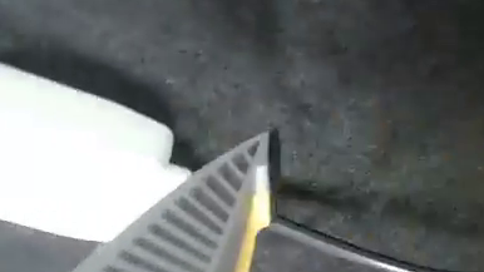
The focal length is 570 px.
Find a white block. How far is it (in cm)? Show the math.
Position in the image: (42, 164)
Edges: (37, 228), (74, 89)
Size in the image = sqrt((74 - 37)**2 + (228 - 89)**2) = 144 px
Real size ~ 3.6 cm
Distance from the camera = focal length * real size / size in the image = 570 * 3.6 / 144 = 14.2 cm
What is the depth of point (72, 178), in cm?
13.5
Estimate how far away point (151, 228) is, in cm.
9.6
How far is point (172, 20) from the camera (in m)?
0.135
